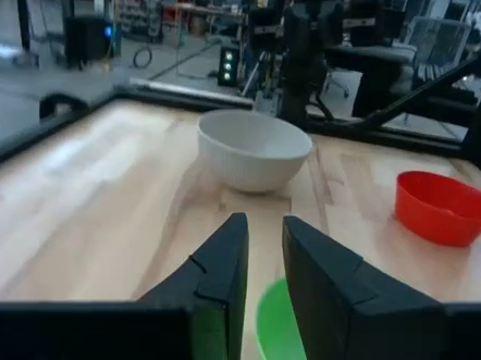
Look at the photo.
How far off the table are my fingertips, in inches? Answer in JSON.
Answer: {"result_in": 6.5}
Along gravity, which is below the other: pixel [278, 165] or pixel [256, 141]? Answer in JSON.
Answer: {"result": "pixel [256, 141]"}
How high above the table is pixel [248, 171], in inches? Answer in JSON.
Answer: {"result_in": 2.0}
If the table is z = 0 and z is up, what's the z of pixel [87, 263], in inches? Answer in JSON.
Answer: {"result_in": 0.0}
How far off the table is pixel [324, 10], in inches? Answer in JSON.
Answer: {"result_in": 8.8}
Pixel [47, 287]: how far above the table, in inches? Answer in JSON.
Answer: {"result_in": 0.0}
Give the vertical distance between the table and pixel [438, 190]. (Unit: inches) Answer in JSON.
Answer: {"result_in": 1.1}
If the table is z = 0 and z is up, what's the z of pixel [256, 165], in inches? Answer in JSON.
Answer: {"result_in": 2.4}
